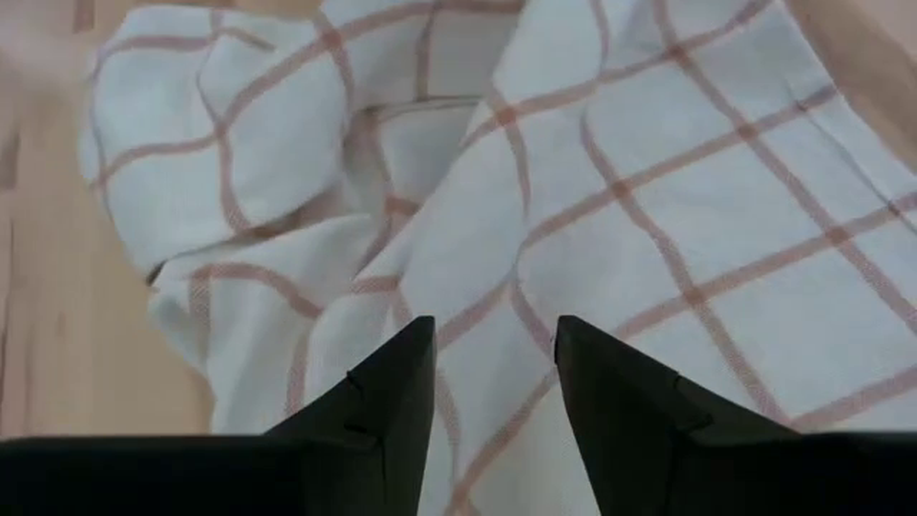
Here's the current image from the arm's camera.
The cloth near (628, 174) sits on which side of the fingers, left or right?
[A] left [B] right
B
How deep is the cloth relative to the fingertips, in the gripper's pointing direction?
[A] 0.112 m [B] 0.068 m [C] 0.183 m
A
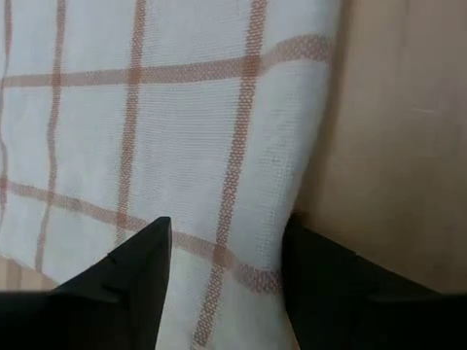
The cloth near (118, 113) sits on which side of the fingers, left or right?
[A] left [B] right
A
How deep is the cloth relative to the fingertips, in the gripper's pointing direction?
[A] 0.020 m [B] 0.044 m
B
